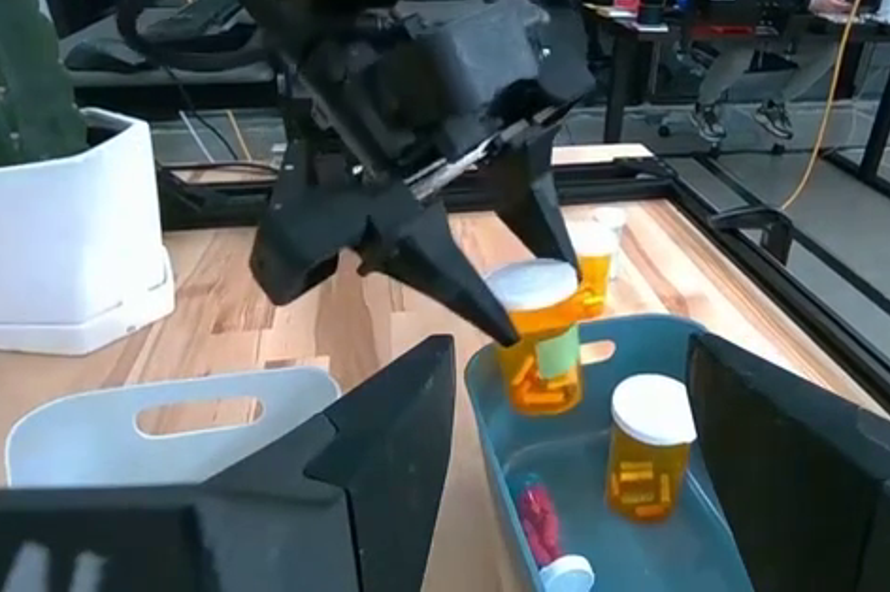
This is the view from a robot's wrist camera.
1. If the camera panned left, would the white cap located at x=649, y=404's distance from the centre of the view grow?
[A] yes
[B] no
A
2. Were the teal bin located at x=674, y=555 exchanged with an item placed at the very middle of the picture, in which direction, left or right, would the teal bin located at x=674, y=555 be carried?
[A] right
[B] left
B
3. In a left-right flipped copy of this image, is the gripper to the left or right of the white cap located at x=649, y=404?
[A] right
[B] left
A
